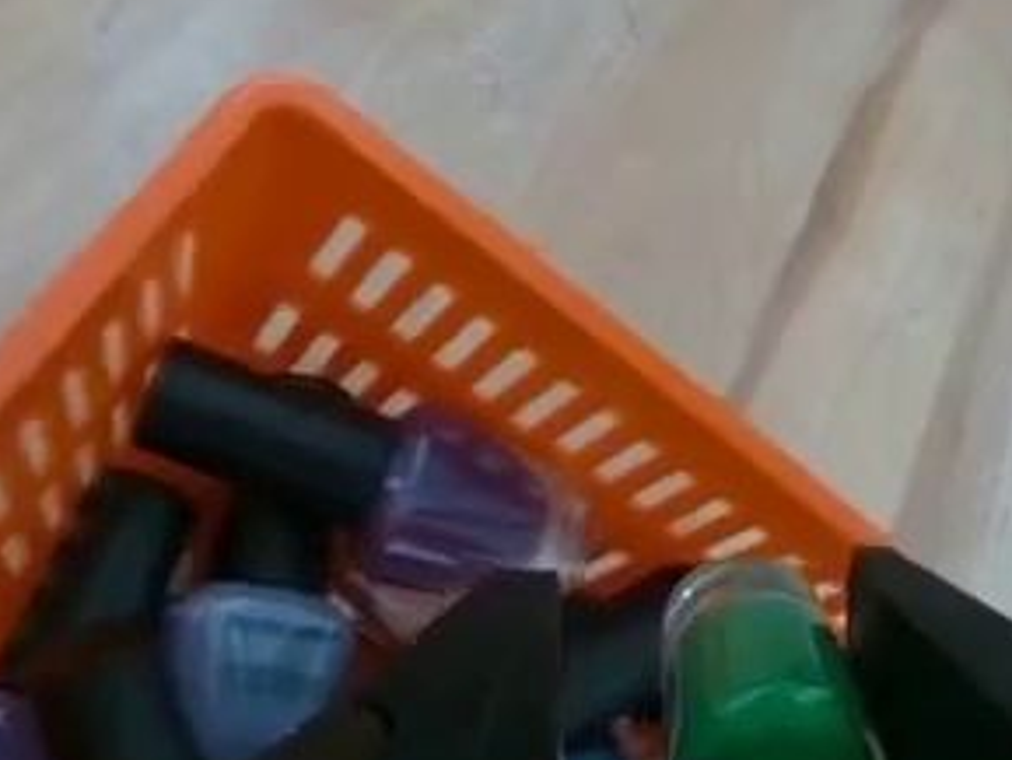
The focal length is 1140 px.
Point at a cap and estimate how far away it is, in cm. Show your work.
Pixel: (260, 429)
Edge pixels: (152, 385), (382, 472)
Size in the image = √((382 - 152)² + (472 - 385)²) = 246 px
Real size ≈ 3.0 cm
Distance = focal length × real size / size in the image = 1140 × 3.0 / 246 = 13.9 cm
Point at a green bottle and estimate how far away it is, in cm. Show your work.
Pixel: (761, 698)
Edge pixels: (670, 727), (844, 664)
Size in the image = √((844 - 670)² + (727 - 664)²) = 185 px
Real size ≈ 1.4 cm
Distance = focal length × real size / size in the image = 1140 × 1.4 / 185 = 8.6 cm
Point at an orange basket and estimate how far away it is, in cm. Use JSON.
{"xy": [292, 253], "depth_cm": 14.3}
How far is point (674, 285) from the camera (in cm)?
22.4
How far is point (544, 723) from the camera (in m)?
0.089
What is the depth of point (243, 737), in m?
0.143
